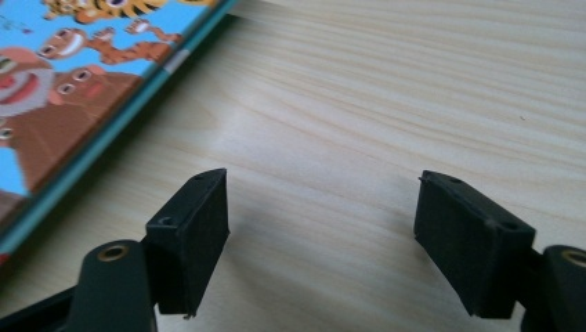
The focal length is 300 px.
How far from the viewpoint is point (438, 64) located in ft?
0.474

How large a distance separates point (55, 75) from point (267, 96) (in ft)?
0.260

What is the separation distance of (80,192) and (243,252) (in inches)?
2.78

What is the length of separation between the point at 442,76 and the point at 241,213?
0.112m

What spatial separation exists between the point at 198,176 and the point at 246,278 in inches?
1.55

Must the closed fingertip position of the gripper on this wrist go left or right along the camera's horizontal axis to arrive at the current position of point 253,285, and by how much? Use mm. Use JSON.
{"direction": "left", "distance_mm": 22}

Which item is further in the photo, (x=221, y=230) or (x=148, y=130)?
(x=148, y=130)

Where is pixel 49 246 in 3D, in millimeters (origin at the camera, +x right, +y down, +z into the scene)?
(-88, 29, 107)

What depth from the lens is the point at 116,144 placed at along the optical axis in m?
0.128

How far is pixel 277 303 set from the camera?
0.315ft

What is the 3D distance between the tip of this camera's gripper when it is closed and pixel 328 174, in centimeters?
0.8

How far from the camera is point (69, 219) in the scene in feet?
0.368

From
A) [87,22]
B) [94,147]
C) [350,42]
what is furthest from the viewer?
[350,42]

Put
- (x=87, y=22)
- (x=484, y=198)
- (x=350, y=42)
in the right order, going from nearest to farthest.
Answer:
(x=484, y=198)
(x=87, y=22)
(x=350, y=42)

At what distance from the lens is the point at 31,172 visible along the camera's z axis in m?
0.087

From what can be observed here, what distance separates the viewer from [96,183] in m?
0.119

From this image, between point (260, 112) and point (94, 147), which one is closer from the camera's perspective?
point (94, 147)

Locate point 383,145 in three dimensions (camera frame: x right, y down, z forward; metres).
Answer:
(0.037, -0.008, 0.123)

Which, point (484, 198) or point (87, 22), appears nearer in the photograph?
point (484, 198)

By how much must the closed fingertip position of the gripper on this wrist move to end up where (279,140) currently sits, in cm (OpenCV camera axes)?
(-1.4, -1.7, 1.4)

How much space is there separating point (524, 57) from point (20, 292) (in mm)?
229

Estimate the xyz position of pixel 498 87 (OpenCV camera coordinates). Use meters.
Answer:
(0.094, -0.036, 0.136)

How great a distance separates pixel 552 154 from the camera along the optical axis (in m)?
0.119

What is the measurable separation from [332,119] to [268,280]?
7.0 cm

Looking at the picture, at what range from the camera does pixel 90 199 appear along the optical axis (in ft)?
0.380

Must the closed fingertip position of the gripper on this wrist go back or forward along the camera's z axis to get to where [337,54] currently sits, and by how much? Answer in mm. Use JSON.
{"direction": "forward", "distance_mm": 38}

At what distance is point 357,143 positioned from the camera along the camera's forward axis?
12.4 centimetres
